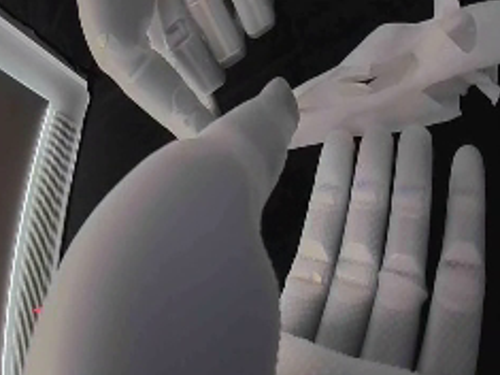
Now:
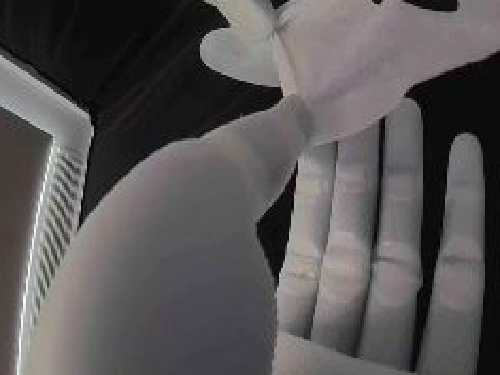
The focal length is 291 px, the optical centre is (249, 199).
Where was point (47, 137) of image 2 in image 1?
[43, 101]
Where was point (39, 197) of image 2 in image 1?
[32, 159]
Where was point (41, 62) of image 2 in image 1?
[40, 26]
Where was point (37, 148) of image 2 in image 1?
[32, 112]
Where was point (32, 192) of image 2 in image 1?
[26, 155]
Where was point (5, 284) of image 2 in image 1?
out of view
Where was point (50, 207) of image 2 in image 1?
[42, 172]
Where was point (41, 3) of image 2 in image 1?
out of view
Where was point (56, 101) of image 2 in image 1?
[53, 65]
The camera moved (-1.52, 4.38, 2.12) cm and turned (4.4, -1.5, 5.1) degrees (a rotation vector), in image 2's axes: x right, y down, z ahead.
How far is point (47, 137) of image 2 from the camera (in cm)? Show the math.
Same point in image 1: (43, 101)
Lens distortion: too large to triangulate
Estimated depth ≈ 115.7 cm
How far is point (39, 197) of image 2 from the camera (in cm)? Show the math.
Same point in image 1: (32, 159)
Lens distortion: too large to triangulate
Estimated depth ≈ 109.0 cm
